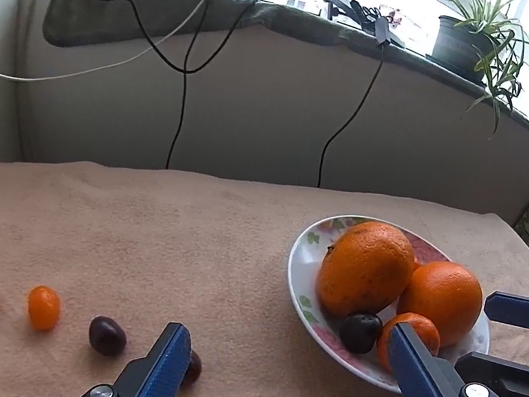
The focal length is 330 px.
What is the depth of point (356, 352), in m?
0.197
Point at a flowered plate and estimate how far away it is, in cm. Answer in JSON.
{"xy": [311, 245], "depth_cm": 26.0}
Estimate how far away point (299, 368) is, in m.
0.203
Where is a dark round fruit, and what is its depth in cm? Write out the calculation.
Location: (358, 329)
Edges: (348, 349), (370, 314)
Apparent size = sqrt((370 - 348)^2 + (349 - 314)^2) = 41 px
Real size: about 2.6 cm
Depth = focal length * real size / apparent size = 330 * 2.6 / 41 = 20.9 cm
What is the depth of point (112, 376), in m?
0.160
